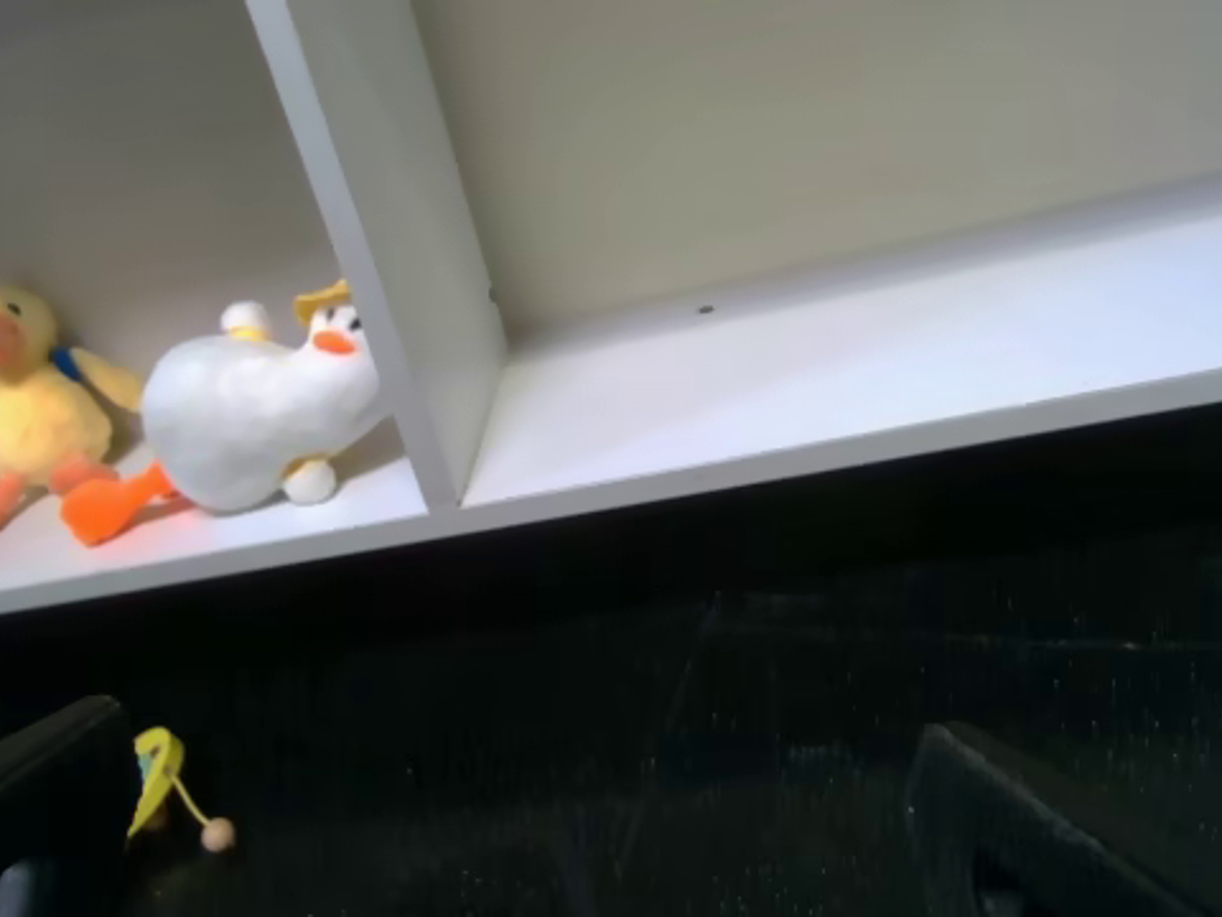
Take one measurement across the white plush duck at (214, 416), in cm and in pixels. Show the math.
Real span ≈ 7.4 cm
Edges: (198, 340), (234, 510)
Apparent span = √((234 − 198)² + (510 − 340)²) = 174 px
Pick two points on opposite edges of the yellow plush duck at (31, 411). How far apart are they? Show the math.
Real span ≈ 11.3 cm
Edges: (11, 515), (52, 310)
Apparent span = √((52 − 11)² + (515 − 310)²) = 209 px
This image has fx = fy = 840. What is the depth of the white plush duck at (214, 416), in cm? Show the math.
Distance = focal length × real span / apparent span = 840 × 7.4 / 174 = 35.7 cm
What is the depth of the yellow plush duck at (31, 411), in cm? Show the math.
Distance = focal length × real span / apparent span = 840 × 11.3 / 209 = 45.4 cm
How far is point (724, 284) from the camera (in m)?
0.466
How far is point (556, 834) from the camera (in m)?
0.289
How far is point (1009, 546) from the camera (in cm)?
35.5
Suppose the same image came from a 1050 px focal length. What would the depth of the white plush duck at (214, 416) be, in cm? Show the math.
Distance = focal length × real span / apparent span = 1050 × 7.4 / 174 = 44.7 cm
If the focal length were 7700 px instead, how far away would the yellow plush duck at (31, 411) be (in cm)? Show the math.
Distance = focal length × real span / apparent span = 7700 × 11.3 / 209 = 416.3 cm
